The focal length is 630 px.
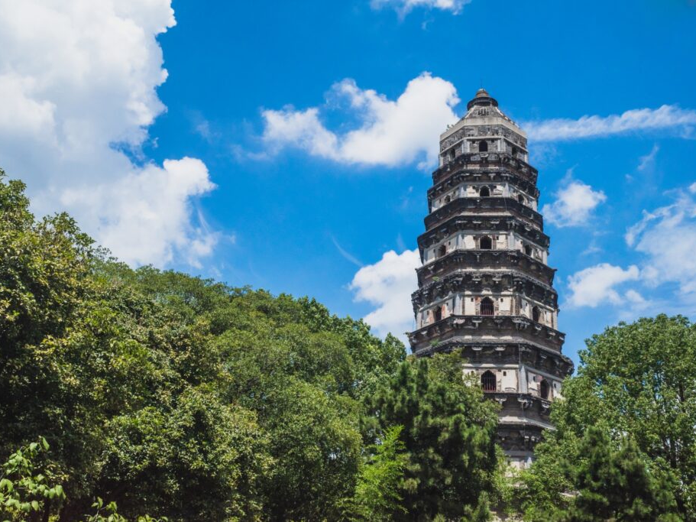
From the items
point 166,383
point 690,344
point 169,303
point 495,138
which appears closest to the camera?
point 166,383

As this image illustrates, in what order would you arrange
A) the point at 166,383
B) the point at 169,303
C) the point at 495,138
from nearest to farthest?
1. the point at 166,383
2. the point at 169,303
3. the point at 495,138

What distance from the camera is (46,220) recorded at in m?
17.9

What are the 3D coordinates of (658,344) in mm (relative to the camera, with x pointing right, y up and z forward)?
(11631, -3121, 23513)

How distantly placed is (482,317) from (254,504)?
17864mm

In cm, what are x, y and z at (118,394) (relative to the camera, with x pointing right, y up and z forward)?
(-570, -332, 1567)

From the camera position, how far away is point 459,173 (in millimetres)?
39211

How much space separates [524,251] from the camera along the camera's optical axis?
121ft

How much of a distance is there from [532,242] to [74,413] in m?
29.5

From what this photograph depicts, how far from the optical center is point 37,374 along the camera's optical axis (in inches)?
510

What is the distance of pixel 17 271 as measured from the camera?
12.9m

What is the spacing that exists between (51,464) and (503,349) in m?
24.2

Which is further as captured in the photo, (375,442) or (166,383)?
(375,442)

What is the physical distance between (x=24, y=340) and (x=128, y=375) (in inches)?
143

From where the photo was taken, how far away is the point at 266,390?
82.7 ft

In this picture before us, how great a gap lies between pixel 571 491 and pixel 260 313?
18698mm

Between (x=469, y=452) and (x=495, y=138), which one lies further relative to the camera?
(x=495, y=138)

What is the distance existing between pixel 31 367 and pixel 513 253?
2782 centimetres

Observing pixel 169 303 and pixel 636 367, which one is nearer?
pixel 636 367

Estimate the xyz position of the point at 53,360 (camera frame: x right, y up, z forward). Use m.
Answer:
(-6.09, -2.05, 13.02)

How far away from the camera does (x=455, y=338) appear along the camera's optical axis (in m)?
33.2

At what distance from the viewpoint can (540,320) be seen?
116 feet

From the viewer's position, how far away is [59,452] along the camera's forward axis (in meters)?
13.2
